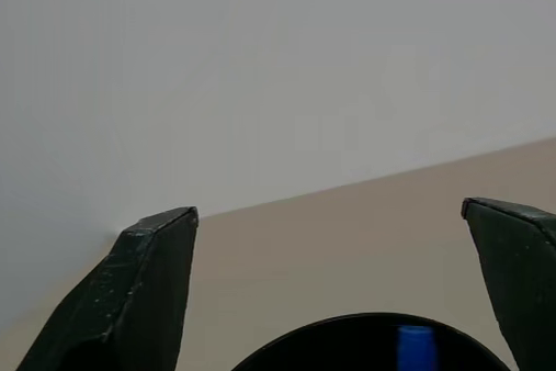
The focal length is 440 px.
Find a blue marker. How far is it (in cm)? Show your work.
Position in the image: (415, 359)
Edge pixels: (396, 366), (437, 368)
Size in pixels = √((437 - 396)² + (368 - 366)²) = 41 px
Actual size ≈ 1.9 cm
Depth = focal length · actual size / size in pixels = 440 · 1.9 / 41 = 20.4 cm
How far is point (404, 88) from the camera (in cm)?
53.5
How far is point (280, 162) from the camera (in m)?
0.598
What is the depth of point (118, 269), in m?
0.068
